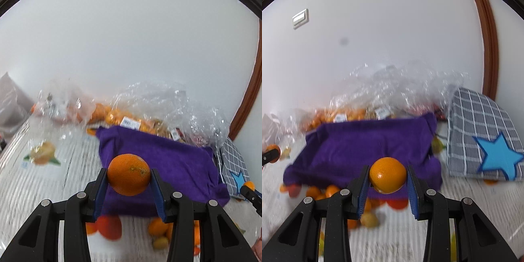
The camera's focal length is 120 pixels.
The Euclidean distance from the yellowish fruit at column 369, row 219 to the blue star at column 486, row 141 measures 309 millimeters.
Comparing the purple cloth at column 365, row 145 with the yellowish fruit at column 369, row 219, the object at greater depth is the purple cloth.
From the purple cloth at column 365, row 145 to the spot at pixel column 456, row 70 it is 471 millimeters.
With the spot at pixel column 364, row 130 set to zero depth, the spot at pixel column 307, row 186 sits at -146 millimeters.
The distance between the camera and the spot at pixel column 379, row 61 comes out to 424 millimeters.
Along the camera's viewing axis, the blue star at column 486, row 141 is 249 millimeters out.
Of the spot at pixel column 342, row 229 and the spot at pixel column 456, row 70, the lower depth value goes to the spot at pixel column 342, row 229.
